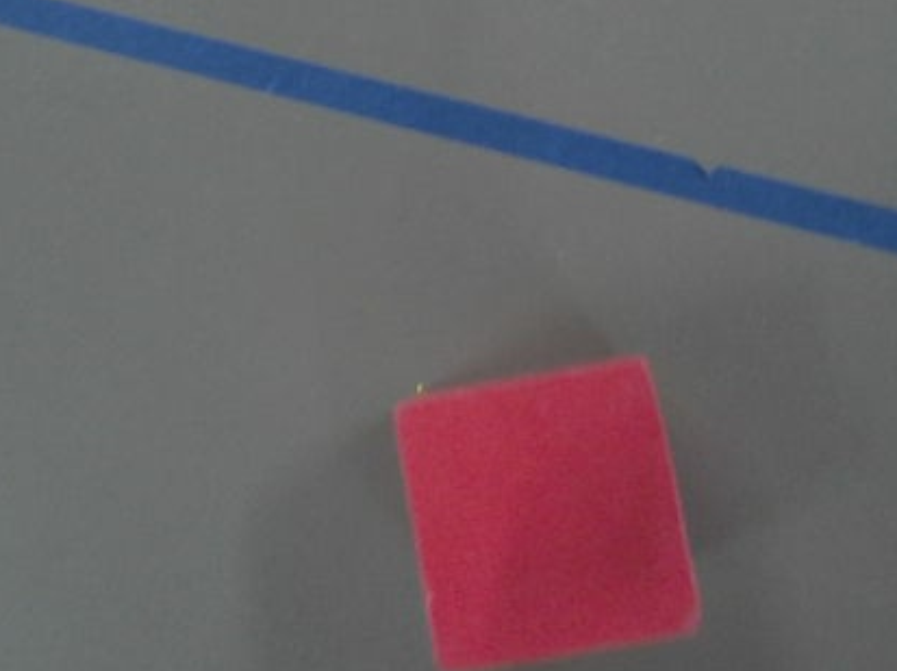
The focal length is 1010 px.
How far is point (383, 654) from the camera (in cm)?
23.5
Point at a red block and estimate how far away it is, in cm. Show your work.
Location: (541, 485)
Edge pixels: (522, 379), (571, 652)
Size in pixels = sqrt((571 - 522)^2 + (652 - 379)^2) = 277 px
True size ≈ 5.0 cm
Distance from the camera = focal length * true size / size in pixels = 1010 * 5.0 / 277 = 18.2 cm
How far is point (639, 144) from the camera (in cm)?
24.2
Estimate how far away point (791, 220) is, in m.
0.237
